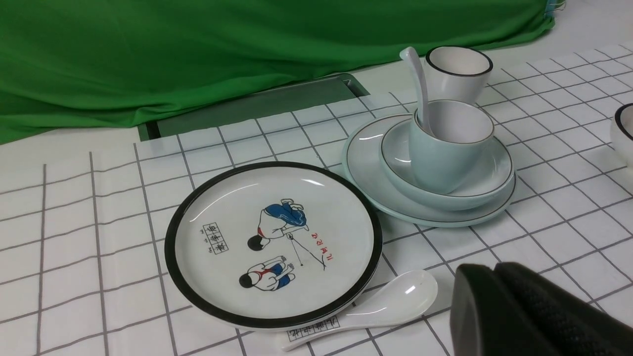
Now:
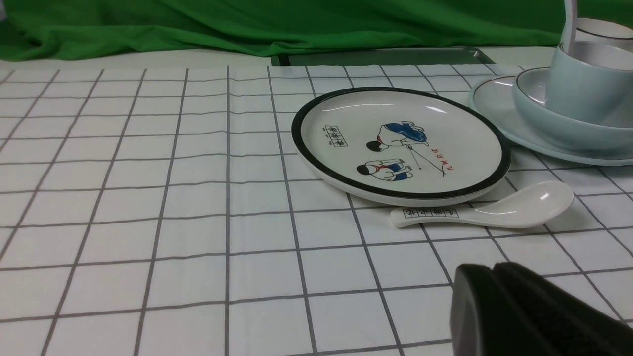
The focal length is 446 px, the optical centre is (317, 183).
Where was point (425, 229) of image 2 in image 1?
[311, 346]
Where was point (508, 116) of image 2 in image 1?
[380, 175]
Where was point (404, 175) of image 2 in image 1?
[287, 278]
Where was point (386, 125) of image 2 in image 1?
[266, 210]
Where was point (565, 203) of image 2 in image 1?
[431, 294]
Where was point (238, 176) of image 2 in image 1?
[115, 319]
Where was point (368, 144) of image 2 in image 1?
[249, 242]
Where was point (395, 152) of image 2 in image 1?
[276, 247]
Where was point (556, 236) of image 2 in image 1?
[429, 321]
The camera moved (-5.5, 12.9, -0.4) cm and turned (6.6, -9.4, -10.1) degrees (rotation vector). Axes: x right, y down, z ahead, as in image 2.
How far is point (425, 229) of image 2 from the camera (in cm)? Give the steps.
In image 1: (311, 346)
Lens distortion: small
Corrected for the turn = (311, 346) rotated by (-6.6, 9.4, 10.1) degrees = (351, 411)
Disparity in y = 411 - 229 = 182 px
Pixels from centre = 411 - 183 = 228 px
Depth = (focal length * move down - pixels from centre * move ahead) / disparity = (446 * 12.9 - 228 * (-0.4)) / 182 = (5753.4 - (-91.2)) / 182 = 5844.6 / 182 = 32.1 cm
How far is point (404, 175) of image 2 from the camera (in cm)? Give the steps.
In image 1: (287, 278)
Lens distortion: small
Corrected for the turn = (287, 278) rotated by (-6.6, 9.4, 10.1) degrees = (339, 333)
Disparity in y = 333 - 175 = 158 px
Pixels from centre = 333 - 183 = 150 px
Depth = (focal length * move down - pixels from centre * move ahead) / disparity = (446 * 12.9 - 150 * (-0.4)) / 158 = (5753.4 - (-60)) / 158 = 5813.4 / 158 = 36.8 cm
